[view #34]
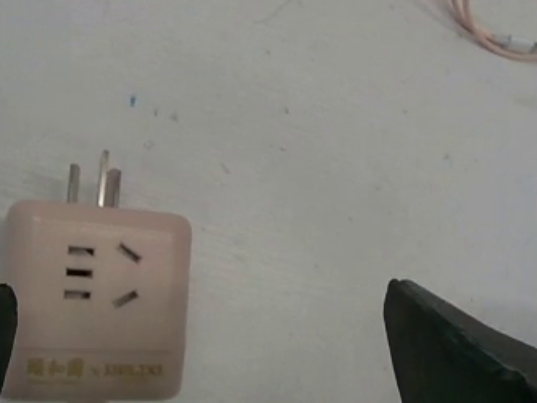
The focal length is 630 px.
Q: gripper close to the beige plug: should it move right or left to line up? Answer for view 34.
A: Left
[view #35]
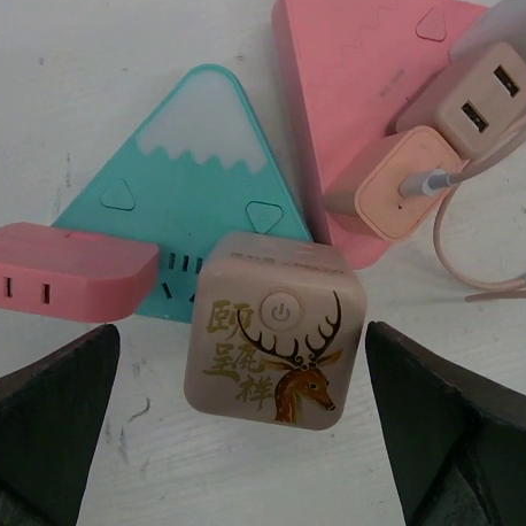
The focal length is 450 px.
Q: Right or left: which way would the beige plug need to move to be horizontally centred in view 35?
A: Left
